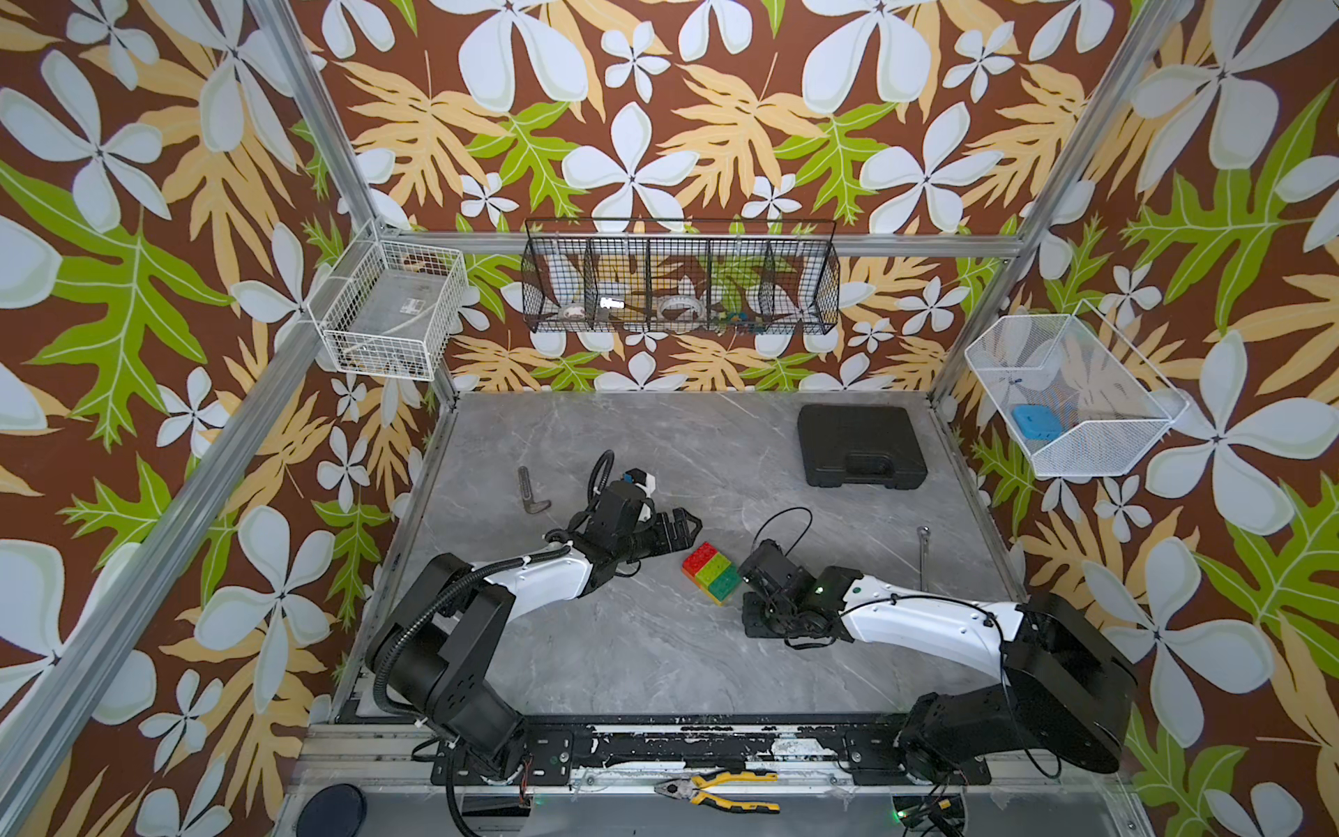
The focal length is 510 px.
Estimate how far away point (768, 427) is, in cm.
117.9
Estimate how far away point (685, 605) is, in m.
0.91
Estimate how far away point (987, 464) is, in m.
1.09
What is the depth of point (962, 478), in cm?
112.1
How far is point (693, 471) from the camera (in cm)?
109.7
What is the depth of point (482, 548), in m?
0.98
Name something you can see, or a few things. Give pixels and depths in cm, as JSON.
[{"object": "black plastic tool case", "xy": [886, 450], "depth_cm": 104.8}, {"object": "blue object in basket", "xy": [1038, 422], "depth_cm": 81.8}, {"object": "black mounting rail", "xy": [841, 748], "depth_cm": 77.0}, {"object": "grey metal tool", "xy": [531, 506], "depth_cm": 102.6}]
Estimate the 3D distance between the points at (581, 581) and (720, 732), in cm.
36.3
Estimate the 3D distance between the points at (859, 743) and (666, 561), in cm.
41.8
